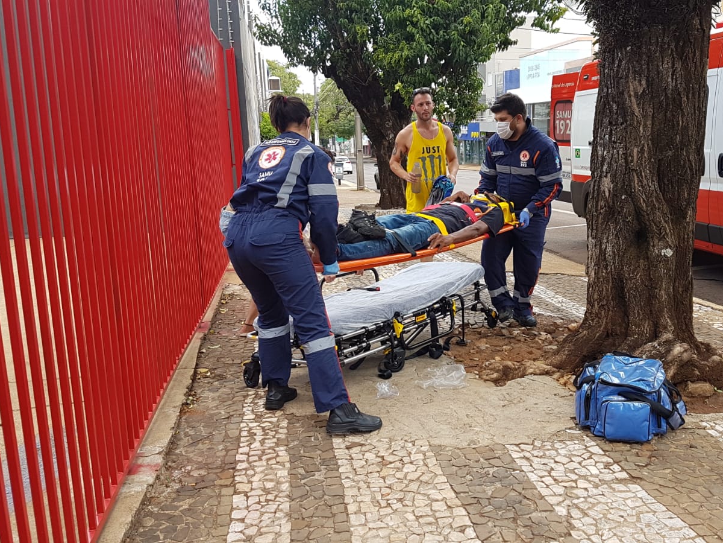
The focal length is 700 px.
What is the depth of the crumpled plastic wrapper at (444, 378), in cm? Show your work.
Edge pixels: (416, 381), (466, 379)
True size ≈ 34.3 cm
Size in the image = √((466 − 416)² + (381 − 379)²) = 50 px
Depth = focal length × true size ÷ size in the image = 700 × 34.3 ÷ 50 = 480.2 cm
